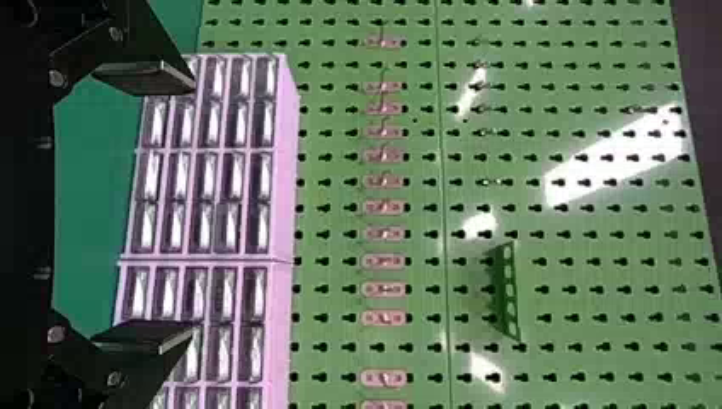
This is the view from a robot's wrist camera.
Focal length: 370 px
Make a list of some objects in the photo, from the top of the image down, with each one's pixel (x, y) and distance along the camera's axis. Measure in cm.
green pegboard: [501, 203], 68.6 cm
purple drawer cabinet: [210, 241], 52.4 cm

